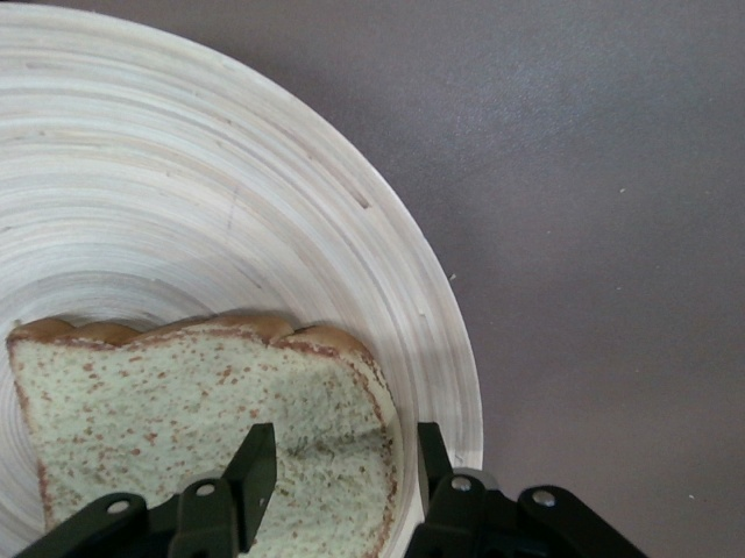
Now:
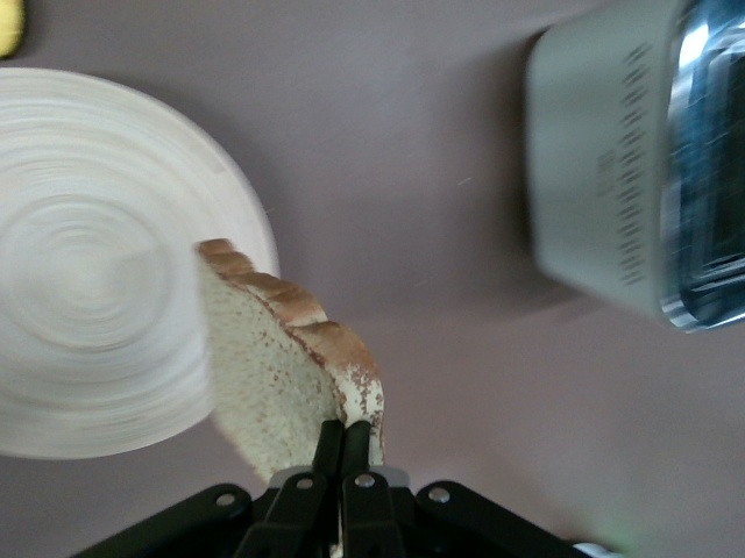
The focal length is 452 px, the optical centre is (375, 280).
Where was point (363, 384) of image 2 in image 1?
moved
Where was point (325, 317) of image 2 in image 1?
moved
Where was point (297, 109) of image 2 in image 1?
[504, 75]
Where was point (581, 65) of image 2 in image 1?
out of view
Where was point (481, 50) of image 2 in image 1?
out of view
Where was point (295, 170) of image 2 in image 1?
[500, 198]
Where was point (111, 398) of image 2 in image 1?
out of view
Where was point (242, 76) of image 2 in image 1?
[396, 18]
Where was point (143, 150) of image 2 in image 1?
[205, 175]
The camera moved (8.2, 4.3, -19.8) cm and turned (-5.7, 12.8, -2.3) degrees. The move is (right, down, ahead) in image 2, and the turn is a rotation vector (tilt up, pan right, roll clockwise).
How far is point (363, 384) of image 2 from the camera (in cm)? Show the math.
Same point in image 1: it moved, so can't triangulate
Depth ≈ 15.4 cm
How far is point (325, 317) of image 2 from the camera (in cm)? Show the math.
Same point in image 1: it moved, so can't triangulate
Depth ≈ 17.2 cm
